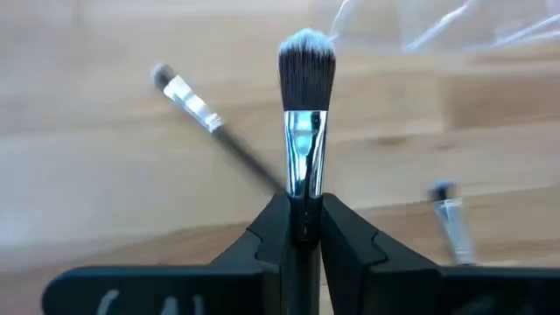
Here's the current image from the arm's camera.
depth of pixel x=411, y=95
(in centimetres) No need to be exact. Just the number.

19

depth of pixel x=248, y=183
(in centimetres) No need to be exact. Just the number.

18

depth of pixel x=142, y=18
(in centimetres) No need to be exact. Just the number.

18

